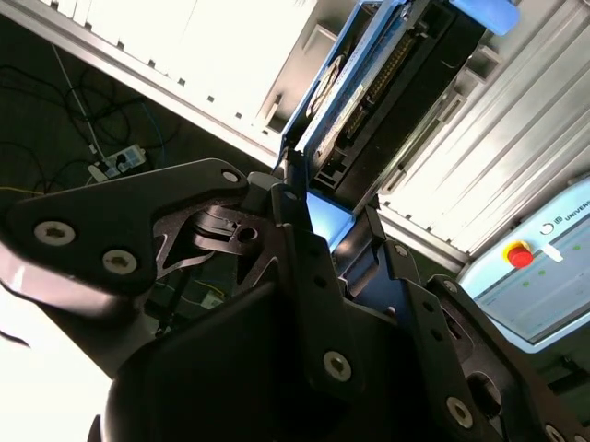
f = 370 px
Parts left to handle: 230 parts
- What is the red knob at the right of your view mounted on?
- the light-blue-framed control panel
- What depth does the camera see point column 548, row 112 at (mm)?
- Maybe 446 millimeters.
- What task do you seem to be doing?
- I seem to be gripping or handling a blue and black device on a ridged metal surface.
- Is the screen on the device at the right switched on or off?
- The screen is switched on.
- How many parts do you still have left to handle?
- 230 parts
